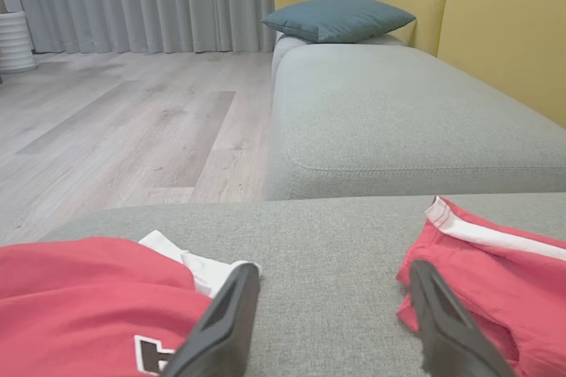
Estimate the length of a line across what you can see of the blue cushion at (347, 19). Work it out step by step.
Physical size ≈ 64.9 cm
Edges: (263, 19), (414, 19)
Size in the image = 414 − 263 = 151 px
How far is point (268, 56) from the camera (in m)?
3.176
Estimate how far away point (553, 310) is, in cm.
22.9
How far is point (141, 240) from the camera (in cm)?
33.8
